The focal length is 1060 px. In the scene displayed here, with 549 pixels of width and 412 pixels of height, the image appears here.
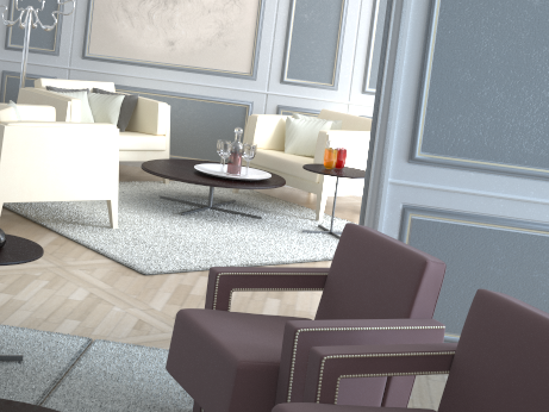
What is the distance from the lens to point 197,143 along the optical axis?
25.2 ft

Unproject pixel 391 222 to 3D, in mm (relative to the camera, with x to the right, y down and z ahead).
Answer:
(434, 57, 3988)

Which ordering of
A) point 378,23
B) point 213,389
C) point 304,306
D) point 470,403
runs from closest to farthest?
point 470,403
point 213,389
point 304,306
point 378,23

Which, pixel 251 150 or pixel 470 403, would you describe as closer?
pixel 470 403

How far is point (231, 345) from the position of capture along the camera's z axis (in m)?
2.79

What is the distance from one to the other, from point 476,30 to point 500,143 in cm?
42

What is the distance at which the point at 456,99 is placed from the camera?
389 centimetres

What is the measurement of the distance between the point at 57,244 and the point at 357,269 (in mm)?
2389

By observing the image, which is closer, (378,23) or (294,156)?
(294,156)

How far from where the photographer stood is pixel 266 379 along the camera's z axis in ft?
8.94

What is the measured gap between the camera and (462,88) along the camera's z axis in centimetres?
388

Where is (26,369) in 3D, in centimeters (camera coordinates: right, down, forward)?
(-79, 52, 342)

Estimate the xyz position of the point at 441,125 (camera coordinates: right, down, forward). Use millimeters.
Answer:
(615, -298, 3914)

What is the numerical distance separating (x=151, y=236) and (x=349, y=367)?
310cm

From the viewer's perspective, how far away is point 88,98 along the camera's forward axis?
23.3 feet

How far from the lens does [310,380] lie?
8.27ft

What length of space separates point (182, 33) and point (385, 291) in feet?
16.1

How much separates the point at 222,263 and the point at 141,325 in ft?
3.64

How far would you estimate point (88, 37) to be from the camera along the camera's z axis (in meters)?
7.60

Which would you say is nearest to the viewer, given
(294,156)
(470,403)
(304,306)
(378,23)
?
(470,403)

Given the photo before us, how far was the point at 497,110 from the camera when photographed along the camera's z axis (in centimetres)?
389

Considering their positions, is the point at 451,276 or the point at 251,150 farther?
the point at 251,150

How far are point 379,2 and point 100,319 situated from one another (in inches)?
161
